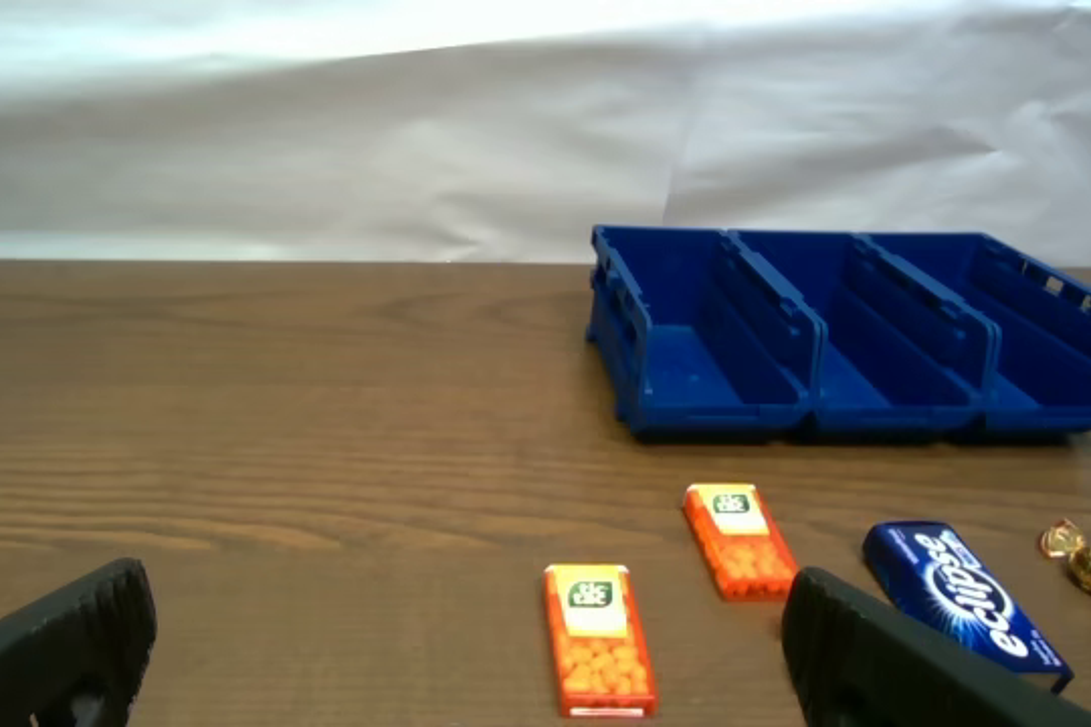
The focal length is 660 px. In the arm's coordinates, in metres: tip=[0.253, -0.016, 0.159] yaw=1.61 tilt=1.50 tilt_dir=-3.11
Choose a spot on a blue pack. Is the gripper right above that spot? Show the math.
Blue pack: pixel (938, 582)
Spot straight below the gripper: below the image
Error right in the image ≈ 0.206 m
Error up in the image ≈ 0.141 m
Image right, in the arm's axes = (cos(yaw), sin(yaw)) = (cos(1.61), sin(1.61)) = (-0.039, 0.999)
Image up, in the arm's axes = (-sin(yaw), cos(yaw)) = (-0.999, -0.039)
Move = error right × image right + error up × image up = 0.206 × (-0.039, 0.999) + 0.141 × (-0.999, -0.039) = (-0.149, 0.200) m
Target = tip + move = (0.253, -0.016) + (-0.149, 0.200) = (0.104, 0.184) m
Length of the move = √((-0.149)² + 0.200²) = 0.249 m
Lined up (within 0.02 m)? 0.249 ≥ 0.02, so no
